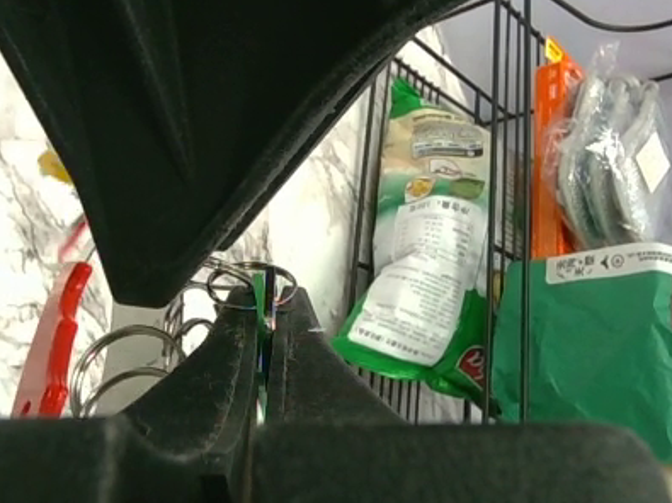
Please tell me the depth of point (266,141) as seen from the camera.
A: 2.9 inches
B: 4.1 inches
B
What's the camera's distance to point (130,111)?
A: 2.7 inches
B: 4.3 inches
B
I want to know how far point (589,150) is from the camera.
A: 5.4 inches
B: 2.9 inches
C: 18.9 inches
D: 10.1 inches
C
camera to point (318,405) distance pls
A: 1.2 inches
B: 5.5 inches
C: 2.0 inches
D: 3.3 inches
D
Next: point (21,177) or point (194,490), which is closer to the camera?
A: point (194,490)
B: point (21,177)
A
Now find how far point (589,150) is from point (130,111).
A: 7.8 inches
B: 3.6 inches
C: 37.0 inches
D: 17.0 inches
D
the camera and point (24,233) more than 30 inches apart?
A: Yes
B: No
B
